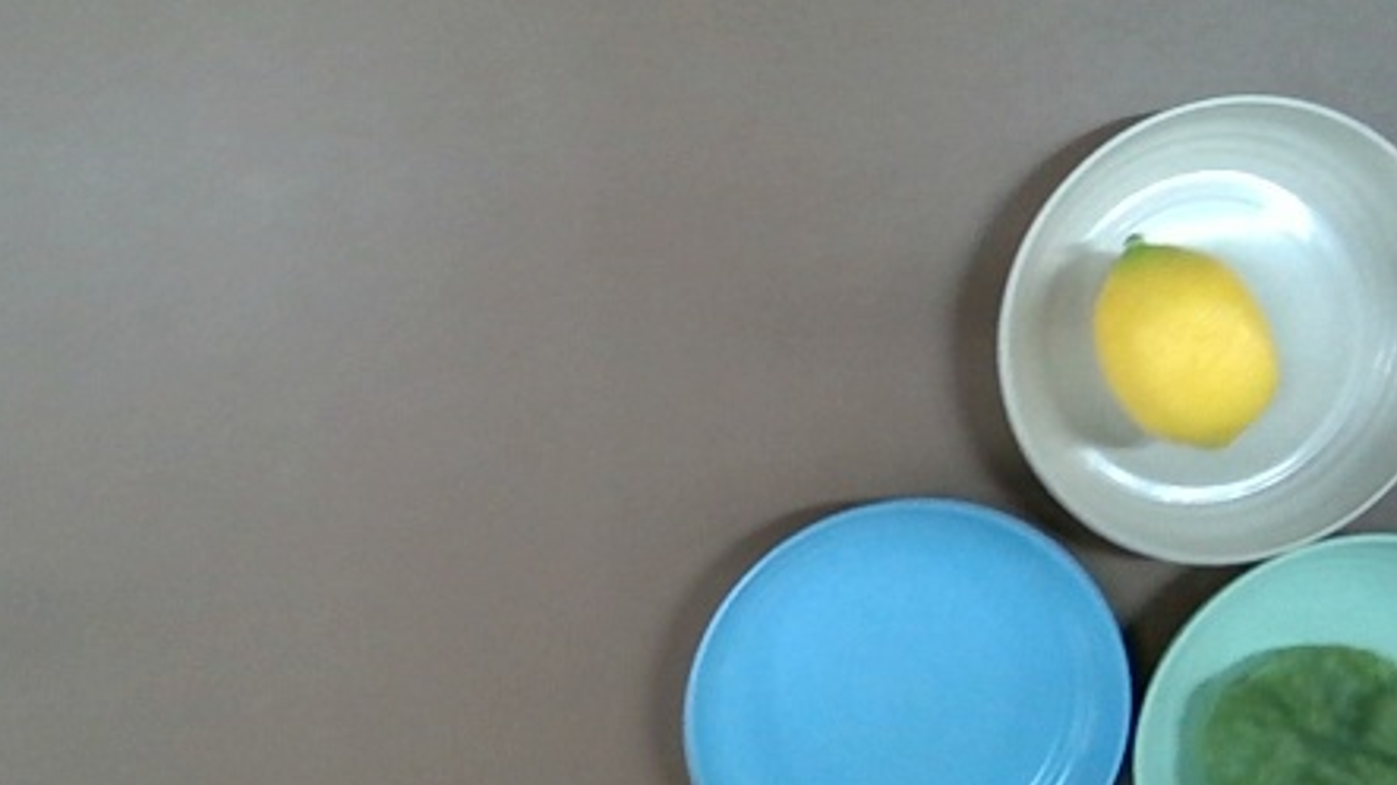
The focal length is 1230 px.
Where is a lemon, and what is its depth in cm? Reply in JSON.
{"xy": [1187, 342], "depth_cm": 47.6}
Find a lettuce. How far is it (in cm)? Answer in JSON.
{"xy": [1322, 751], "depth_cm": 55.9}
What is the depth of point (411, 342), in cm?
53.9
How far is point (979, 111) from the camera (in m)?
0.522
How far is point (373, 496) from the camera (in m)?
0.551
